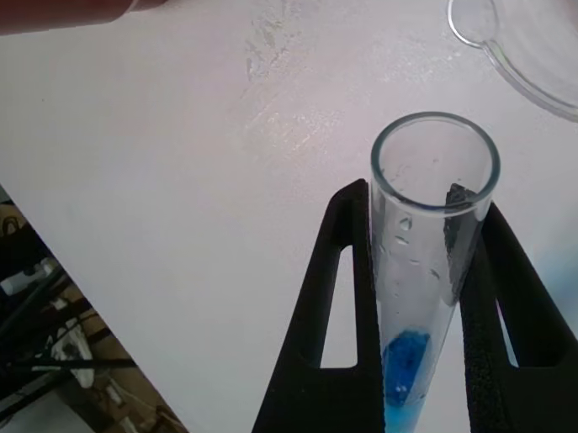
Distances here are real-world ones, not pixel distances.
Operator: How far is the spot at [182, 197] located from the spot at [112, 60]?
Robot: 8.7 centimeters
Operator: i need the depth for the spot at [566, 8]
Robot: 16.6 centimeters
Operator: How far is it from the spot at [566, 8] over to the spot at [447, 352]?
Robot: 15.7 centimeters
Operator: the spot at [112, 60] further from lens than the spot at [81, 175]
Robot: No
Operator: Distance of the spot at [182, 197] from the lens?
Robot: 33.3 centimeters
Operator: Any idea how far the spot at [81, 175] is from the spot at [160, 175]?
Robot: 8.6 centimeters
